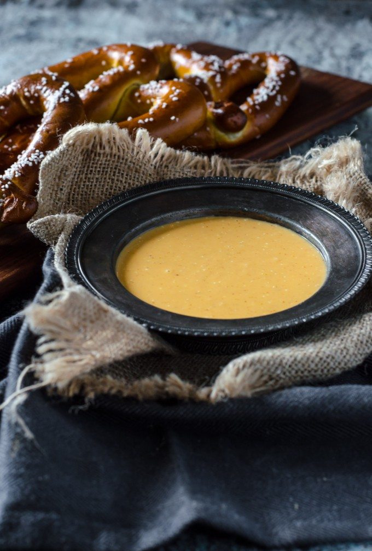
> which is nearer, the yellow sauce located at (220, 267) or the soft pretzel located at (132, 92)
Answer in a sentence.
The nearer to the camera, of the yellow sauce located at (220, 267) and the soft pretzel located at (132, 92), is the yellow sauce.
